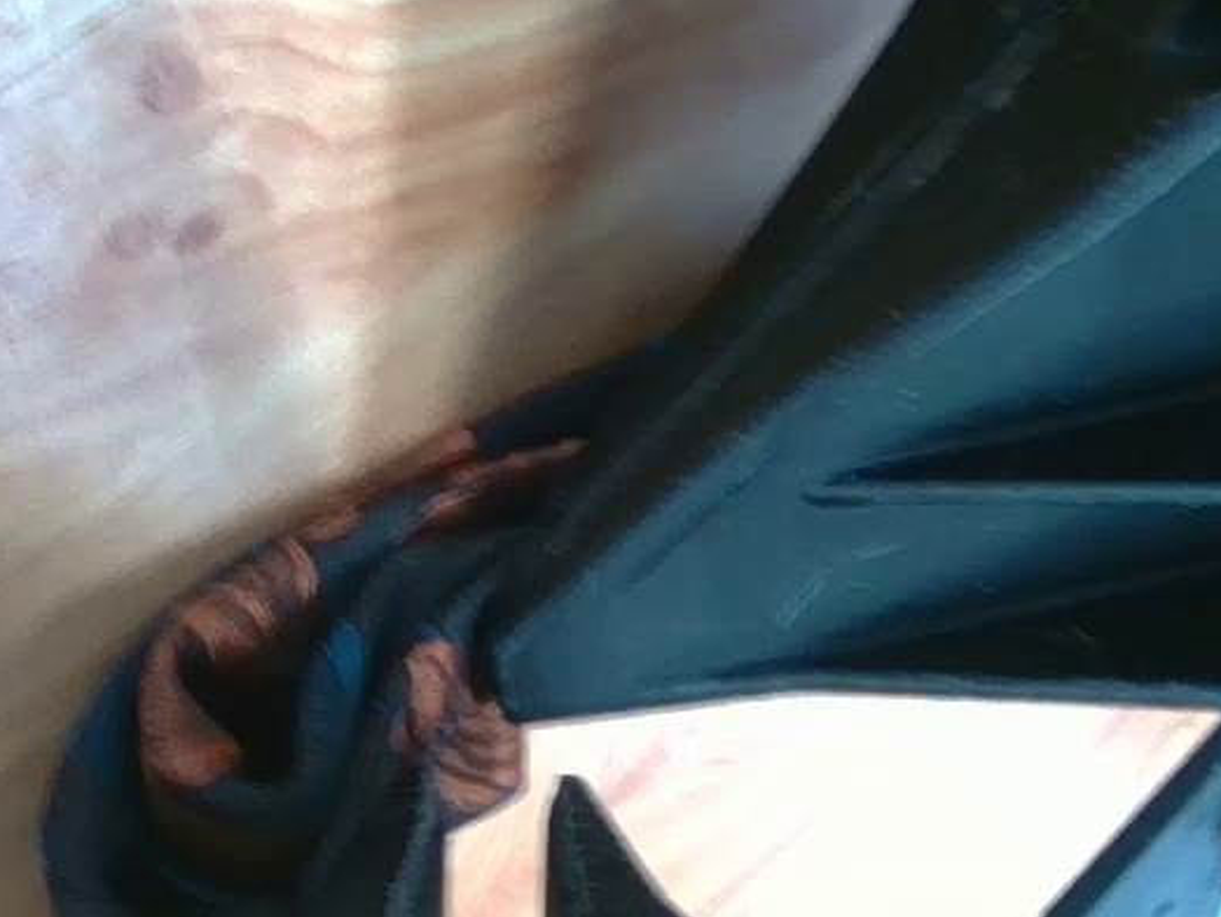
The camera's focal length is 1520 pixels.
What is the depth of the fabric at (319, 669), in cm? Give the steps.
True size ~ 2.4 cm
Opposite edges: (247, 555), (398, 792)
Size in the image = sqrt((398 - 247)**2 + (792 - 555)**2) = 281 px
Depth = focal length * true size / size in the image = 1520 * 2.4 / 281 = 13.0 cm
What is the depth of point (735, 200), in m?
0.159
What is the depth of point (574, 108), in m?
0.136
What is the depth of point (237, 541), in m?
0.130
